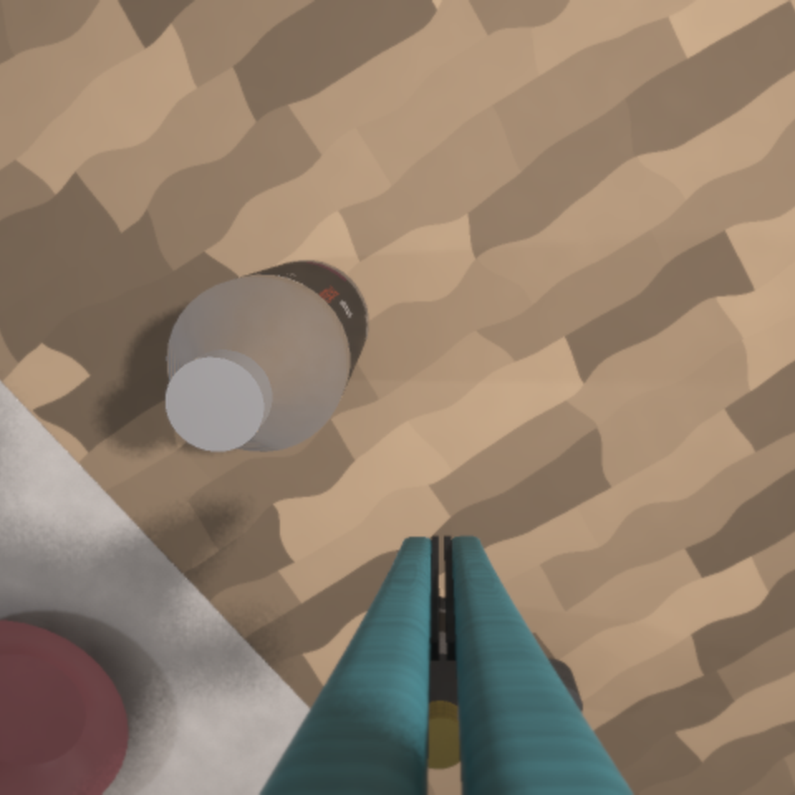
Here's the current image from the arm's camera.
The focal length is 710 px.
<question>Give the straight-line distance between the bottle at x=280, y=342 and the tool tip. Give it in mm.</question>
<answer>120</answer>
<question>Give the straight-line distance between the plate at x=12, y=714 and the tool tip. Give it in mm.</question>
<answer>440</answer>
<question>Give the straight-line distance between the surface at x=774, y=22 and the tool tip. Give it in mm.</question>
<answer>363</answer>
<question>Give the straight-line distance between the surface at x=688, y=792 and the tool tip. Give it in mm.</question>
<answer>447</answer>
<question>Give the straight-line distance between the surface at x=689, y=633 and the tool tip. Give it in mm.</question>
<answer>366</answer>
